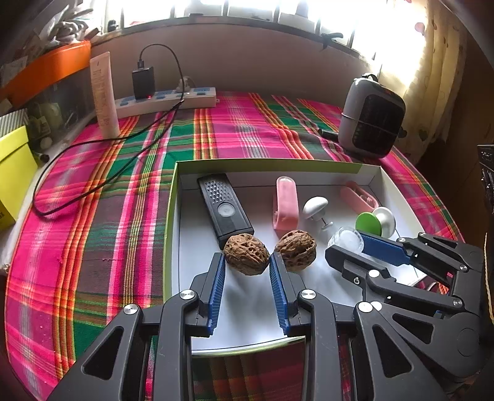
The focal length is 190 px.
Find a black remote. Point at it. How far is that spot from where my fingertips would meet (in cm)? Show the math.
Where the fingertips would meet: at (246, 259), depth ≈ 13.1 cm
Black remote: at (228, 217), depth ≈ 13.6 cm
Ahead = object depth - fingertip depth = 13.6 - 13.1 = 0.5 cm
Right of the fingertips ≈ -1.3 cm
Down from the fingertips ≈ -2.9 cm
Distance = √(ahead² + right² + down²) = √(0.5² + (-1.3)² + (-2.9)²) = 3.2 cm
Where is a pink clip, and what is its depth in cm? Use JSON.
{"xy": [285, 204], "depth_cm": 15.1}
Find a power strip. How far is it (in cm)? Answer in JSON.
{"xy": [198, 98], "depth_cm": 30.7}
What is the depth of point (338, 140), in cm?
27.8
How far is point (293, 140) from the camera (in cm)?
26.9
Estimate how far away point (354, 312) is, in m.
0.07
